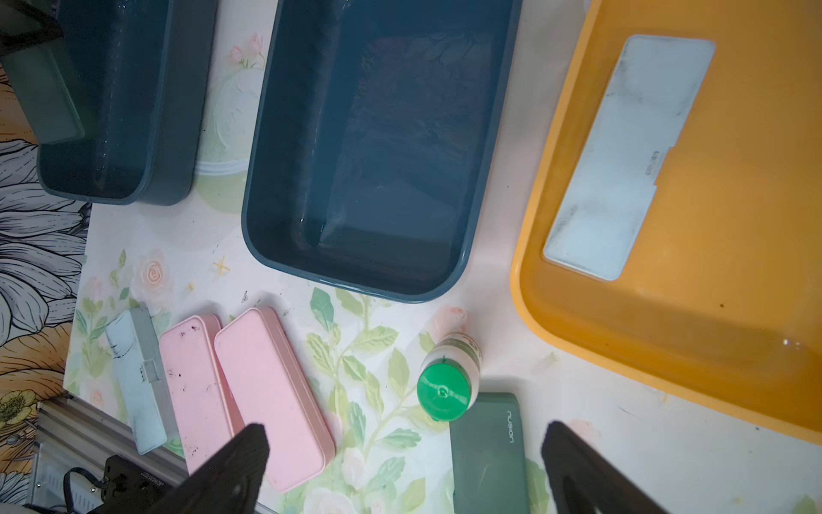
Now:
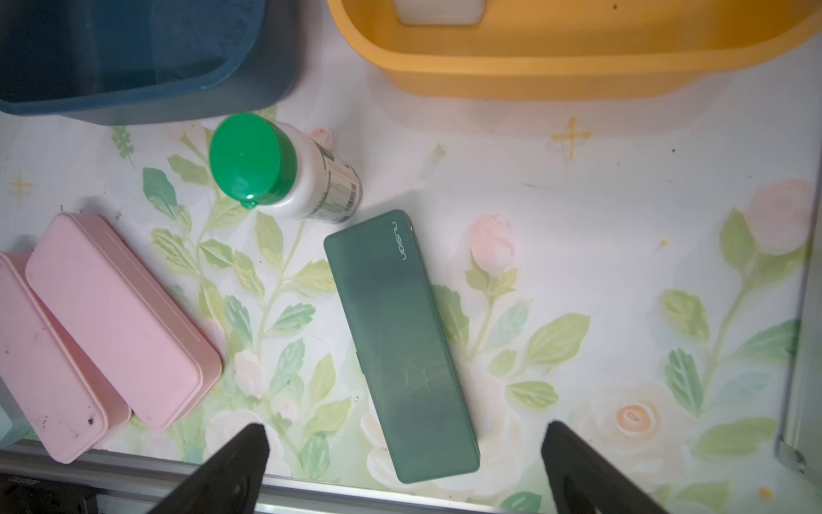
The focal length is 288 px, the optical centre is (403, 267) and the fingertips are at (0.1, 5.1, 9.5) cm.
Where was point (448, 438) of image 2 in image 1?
out of view
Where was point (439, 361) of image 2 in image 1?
out of view
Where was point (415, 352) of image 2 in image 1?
[503, 511]
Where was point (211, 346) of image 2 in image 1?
[330, 435]
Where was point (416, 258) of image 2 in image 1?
[519, 439]
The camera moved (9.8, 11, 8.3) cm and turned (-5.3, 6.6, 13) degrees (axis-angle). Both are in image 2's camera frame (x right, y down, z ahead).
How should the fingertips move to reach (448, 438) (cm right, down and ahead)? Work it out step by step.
Same point in image 1: out of view, so can't triangulate
Depth: about 22.3 cm
Right of the camera: about 3.5 cm
Down from the camera: about 12.3 cm
Offset = (right, down, depth) - fingertips = (3.5, 12.3, 22.3) - (0.1, 5.1, 9.5) = (3.4, 7.2, 12.8) cm
Would closing now pinch that exact spot? no
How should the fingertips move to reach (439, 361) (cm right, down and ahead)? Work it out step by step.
Same point in image 1: out of view, so can't triangulate
Depth: about 21.8 cm
Right of the camera: about 2.7 cm
Down from the camera: about 6.6 cm
Offset = (right, down, depth) - fingertips = (2.7, 6.6, 21.8) - (0.1, 5.1, 9.5) = (2.6, 1.5, 12.3) cm
Would closing now pinch that exact spot? no
